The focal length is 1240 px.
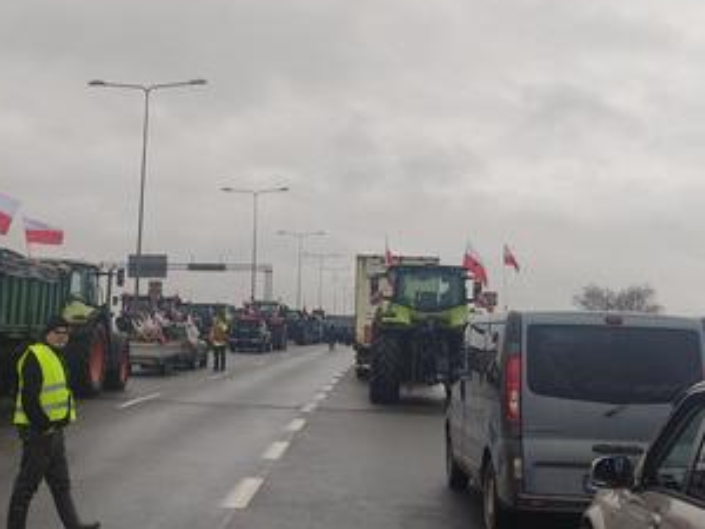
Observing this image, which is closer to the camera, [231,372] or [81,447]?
[81,447]

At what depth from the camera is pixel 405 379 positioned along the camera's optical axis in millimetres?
24110

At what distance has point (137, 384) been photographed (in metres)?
29.2

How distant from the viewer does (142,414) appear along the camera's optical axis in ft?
65.3

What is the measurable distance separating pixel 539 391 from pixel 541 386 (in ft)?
0.13

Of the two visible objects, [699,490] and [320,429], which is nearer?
[699,490]

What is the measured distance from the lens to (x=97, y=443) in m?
15.6

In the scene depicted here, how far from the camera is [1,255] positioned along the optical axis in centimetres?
1965

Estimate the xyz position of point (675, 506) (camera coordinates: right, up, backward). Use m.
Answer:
(1.26, -0.94, -4.97)

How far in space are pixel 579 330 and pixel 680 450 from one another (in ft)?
13.8

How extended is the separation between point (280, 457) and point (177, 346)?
2052 centimetres

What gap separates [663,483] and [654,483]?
145 mm

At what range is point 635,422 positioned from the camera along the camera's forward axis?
918 centimetres

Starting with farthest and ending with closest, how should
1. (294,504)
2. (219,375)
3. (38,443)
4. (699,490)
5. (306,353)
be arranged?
(306,353) > (219,375) > (294,504) > (38,443) > (699,490)

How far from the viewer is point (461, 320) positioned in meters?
25.6

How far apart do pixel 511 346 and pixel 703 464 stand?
15.1ft

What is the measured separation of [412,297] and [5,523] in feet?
55.3

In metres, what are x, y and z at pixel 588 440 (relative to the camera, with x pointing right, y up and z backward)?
(1.70, -1.26, -9.11)

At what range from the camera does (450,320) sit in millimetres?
25533

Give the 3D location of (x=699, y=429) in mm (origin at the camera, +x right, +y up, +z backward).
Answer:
(1396, -660, -5119)

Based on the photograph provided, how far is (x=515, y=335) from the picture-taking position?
31.1ft

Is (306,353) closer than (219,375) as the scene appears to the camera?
No

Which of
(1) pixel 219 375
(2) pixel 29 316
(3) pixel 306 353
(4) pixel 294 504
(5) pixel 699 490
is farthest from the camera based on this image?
(3) pixel 306 353
